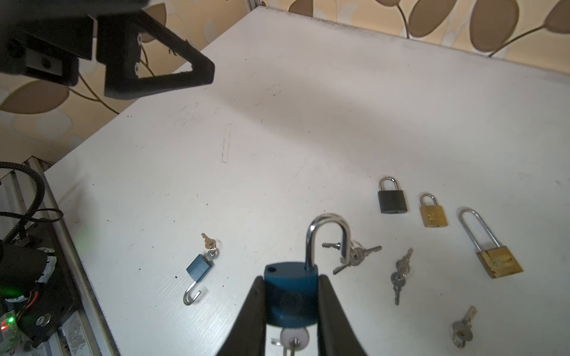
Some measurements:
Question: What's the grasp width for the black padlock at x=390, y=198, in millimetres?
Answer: ~33 millimetres

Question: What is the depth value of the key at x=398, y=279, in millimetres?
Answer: ~234 millimetres

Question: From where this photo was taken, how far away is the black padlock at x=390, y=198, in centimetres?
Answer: ~27 centimetres

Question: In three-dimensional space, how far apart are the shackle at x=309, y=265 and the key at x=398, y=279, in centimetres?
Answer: ~20 centimetres

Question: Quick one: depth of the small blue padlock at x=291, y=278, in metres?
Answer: ~0.08 metres

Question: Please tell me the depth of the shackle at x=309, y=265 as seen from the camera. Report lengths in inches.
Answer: ~4 inches

